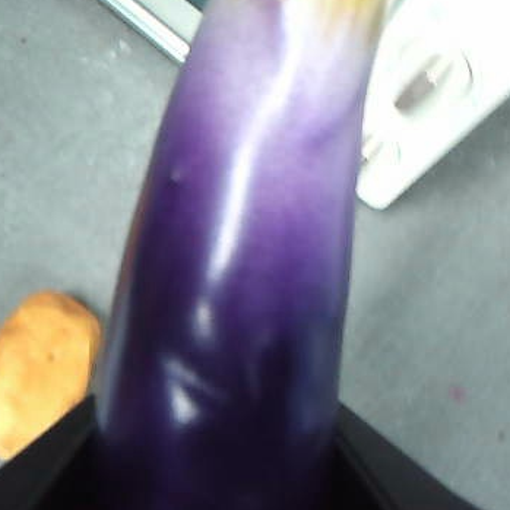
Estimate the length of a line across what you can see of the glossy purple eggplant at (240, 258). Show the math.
Real span ~ 3.2 cm
Edges: (126, 248), (349, 269)
Apparent span = sqrt((349 - 126)**2 + (269 - 248)**2) = 224 px
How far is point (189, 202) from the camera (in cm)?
8.9
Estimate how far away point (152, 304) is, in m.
0.088
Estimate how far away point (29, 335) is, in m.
0.336
